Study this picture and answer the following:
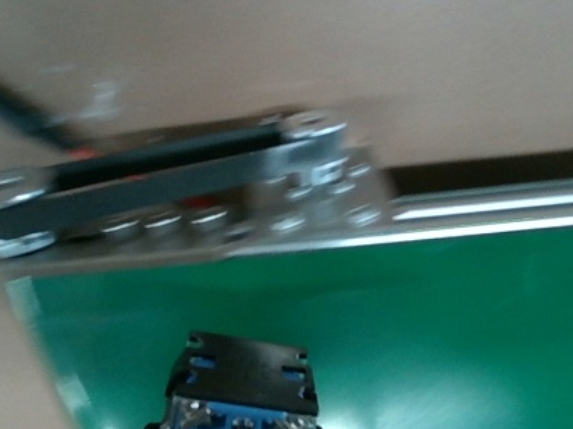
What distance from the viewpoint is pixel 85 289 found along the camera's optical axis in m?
0.176

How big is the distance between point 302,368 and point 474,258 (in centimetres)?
7.3

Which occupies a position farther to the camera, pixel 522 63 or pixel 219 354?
pixel 522 63

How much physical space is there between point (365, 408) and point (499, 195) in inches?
3.77

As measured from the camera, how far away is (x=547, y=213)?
6.92 inches

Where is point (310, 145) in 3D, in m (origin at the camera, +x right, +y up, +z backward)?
(0.008, 0.023, -0.184)

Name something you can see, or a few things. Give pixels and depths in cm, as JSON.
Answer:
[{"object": "conveyor belt", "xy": [488, 342], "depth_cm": 19.5}]

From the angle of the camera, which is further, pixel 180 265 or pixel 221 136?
pixel 221 136

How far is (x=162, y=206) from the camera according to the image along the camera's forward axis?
0.180m

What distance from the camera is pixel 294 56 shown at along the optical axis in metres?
0.209

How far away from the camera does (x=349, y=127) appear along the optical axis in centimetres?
22.4

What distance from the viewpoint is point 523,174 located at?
0.237m

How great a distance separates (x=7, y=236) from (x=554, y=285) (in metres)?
0.180

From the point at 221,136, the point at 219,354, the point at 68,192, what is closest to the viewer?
the point at 219,354

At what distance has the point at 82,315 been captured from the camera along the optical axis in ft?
0.597

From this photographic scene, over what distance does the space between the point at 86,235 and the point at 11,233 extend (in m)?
0.023

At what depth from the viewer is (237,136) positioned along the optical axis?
0.195 m

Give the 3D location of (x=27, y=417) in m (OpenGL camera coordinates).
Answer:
(-0.153, -0.119, -0.303)
